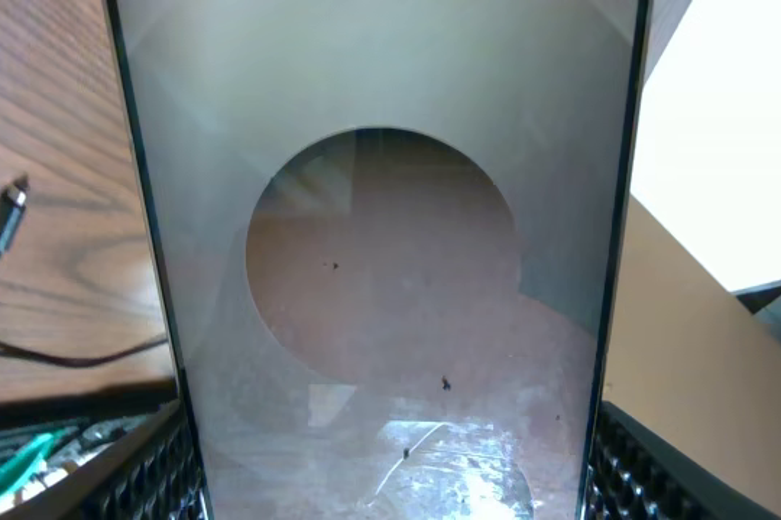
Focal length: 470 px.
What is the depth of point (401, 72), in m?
0.067
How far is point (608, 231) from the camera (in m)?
0.075
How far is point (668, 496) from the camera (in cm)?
6.4
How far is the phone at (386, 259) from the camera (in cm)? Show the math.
Physical size: about 7.5 cm
Edge pixels: (155, 259), (616, 259)
Size in pixels = 616 - 155 = 461 px
Depth = focal length * physical size / size in pixels = 470 * 7.5 / 461 = 7.6 cm
